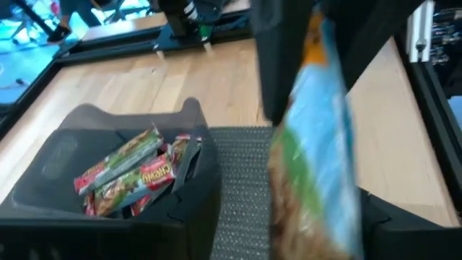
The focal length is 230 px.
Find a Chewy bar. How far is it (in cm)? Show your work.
Location: (141, 146)
Opposite edges: (76, 190), (159, 134)
Span in the image = √((159 − 76)² + (190 − 134)²) = 100 px
Real span ≈ 11.5 cm
Distance = focal length × real span ÷ span in the image = 230 × 11.5 ÷ 100 = 26.4 cm
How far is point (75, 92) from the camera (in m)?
0.51
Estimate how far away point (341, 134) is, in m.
0.08
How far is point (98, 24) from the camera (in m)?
2.37
